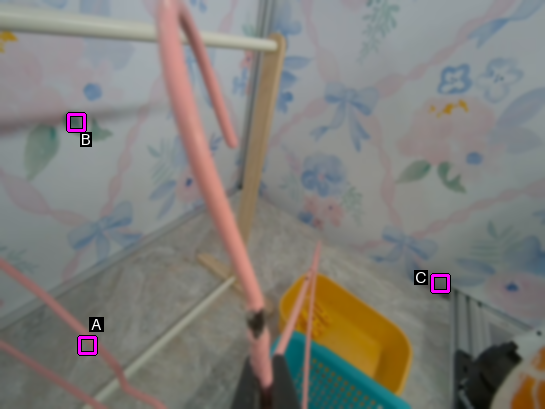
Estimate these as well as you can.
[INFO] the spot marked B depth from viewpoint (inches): 17.7
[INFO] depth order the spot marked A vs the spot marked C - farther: spot marked C
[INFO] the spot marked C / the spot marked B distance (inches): 37.2
